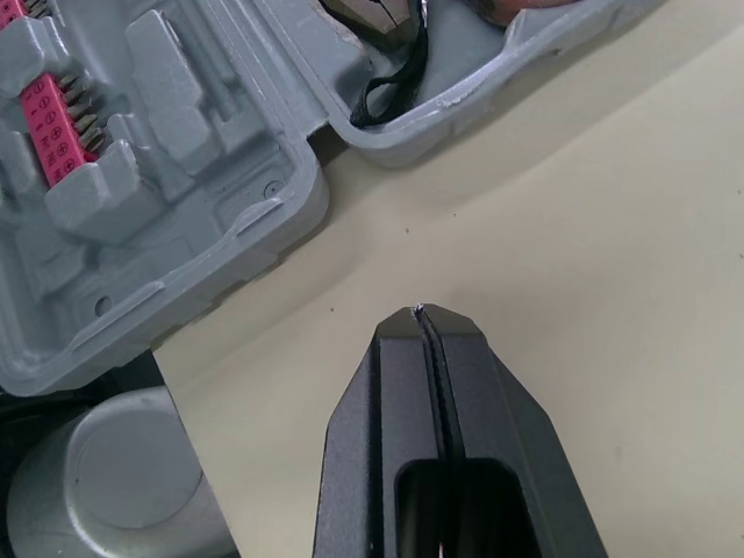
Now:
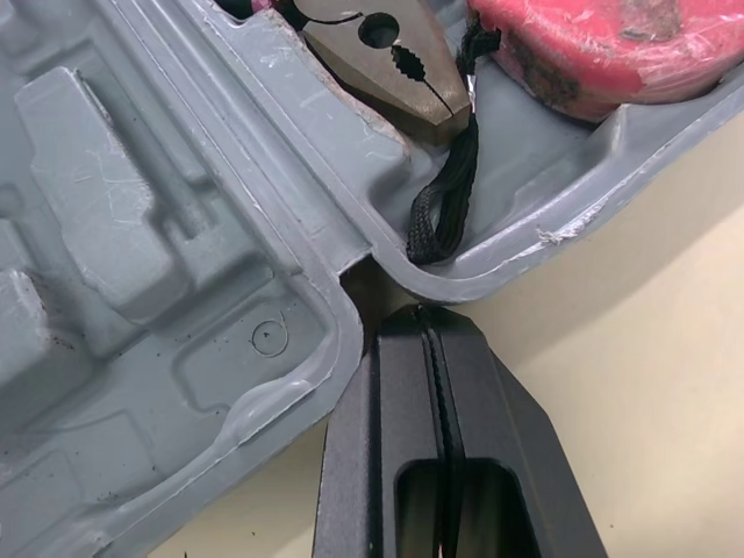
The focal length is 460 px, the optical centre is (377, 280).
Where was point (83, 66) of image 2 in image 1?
[168, 12]
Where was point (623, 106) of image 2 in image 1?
[522, 11]
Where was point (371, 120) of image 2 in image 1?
[341, 32]
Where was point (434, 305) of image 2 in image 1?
[370, 157]
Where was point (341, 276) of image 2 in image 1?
[308, 136]
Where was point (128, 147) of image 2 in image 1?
[191, 62]
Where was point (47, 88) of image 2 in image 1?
[143, 25]
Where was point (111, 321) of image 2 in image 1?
[175, 175]
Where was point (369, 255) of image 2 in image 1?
[327, 122]
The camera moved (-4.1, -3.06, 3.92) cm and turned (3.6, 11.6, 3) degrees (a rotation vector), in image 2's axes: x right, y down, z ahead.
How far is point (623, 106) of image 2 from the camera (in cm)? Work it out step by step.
Match in image 1: (522, 11)
Lens distortion: small
With the camera's turn undone = (522, 11) rotated by (-3.6, -11.6, -3) degrees = (409, 53)
Disparity in x = 409 - 623 = -214 px
Pixels from centre = 409 - 377 = 32 px
Depth = (focal length * move right - pixels from centre * move ahead) / disparity = (460 * (-4.1) - 32 * 3.92) / (-214) = (-1886 - 125.44) / (-214) = -2011.44 / (-214) = 9.4 cm
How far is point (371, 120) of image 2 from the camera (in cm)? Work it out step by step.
Match in image 1: (341, 32)
Lens distortion: small
With the camera's turn undone = (341, 32) rotated by (-3.6, -11.6, -3) degrees = (235, 64)
Disparity in x = 235 - 371 = -136 px
Pixels from centre = 235 - 377 = -142 px
Depth = (focal length * move right - pixels from centre * move ahead) / disparity = (460 * (-4.1) - (-142) * 3.92) / (-136) = (-1886 - (-556.64)) / (-136) = -1329.36 / (-136) = 9.8 cm
